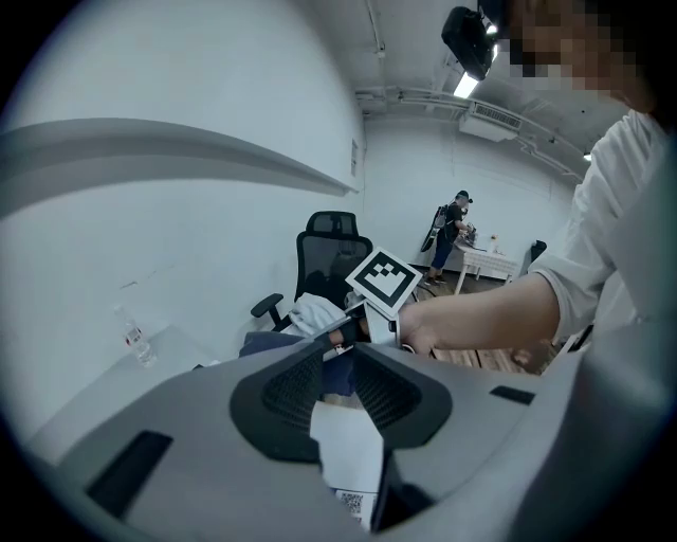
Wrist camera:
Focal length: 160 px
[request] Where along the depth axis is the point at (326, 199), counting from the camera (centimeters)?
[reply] Somewhere near 180.6 centimeters.
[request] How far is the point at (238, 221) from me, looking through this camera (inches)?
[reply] Its depth is about 30.3 inches.
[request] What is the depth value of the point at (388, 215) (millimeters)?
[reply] Looks like 3020 millimeters.
